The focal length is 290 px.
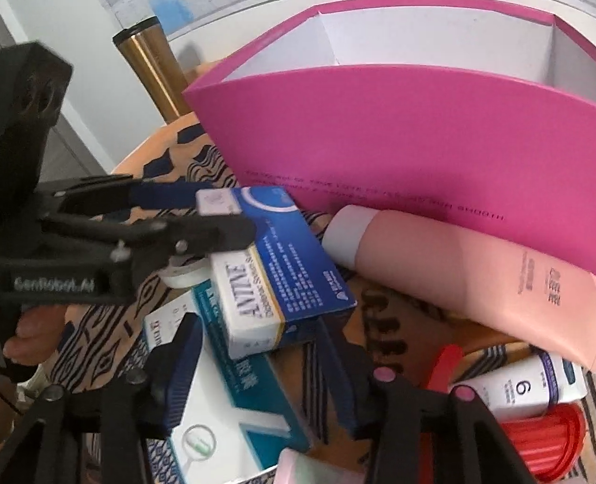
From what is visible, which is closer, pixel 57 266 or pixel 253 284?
pixel 57 266

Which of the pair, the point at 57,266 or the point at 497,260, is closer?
the point at 57,266

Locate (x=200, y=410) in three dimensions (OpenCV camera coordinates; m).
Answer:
(-0.043, 0.080, 0.114)

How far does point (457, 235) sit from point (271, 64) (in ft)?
0.723

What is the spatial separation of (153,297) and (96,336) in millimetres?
65

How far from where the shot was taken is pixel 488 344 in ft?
0.365

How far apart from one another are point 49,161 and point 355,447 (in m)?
1.432

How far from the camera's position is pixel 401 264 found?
13.6cm

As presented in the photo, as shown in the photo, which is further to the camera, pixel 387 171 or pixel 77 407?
pixel 387 171

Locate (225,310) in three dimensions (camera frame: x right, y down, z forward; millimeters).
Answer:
(-30, 29, 118)

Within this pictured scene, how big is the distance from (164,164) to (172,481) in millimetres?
333

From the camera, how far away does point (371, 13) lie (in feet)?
0.799

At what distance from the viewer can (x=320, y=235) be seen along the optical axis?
18.3 centimetres

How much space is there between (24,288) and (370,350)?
6.05 inches

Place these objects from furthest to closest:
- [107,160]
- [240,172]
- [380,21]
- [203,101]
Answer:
1. [107,160]
2. [380,21]
3. [240,172]
4. [203,101]

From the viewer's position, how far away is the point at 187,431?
107 millimetres

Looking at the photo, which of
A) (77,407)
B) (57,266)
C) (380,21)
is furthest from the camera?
(380,21)

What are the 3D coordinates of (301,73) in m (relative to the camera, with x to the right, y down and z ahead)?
(0.004, -0.077, 0.117)

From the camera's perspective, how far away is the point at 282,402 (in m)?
0.113

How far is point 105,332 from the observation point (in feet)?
0.598

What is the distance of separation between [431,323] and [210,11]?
21.55 inches

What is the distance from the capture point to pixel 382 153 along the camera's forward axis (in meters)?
0.134

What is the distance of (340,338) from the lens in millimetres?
101
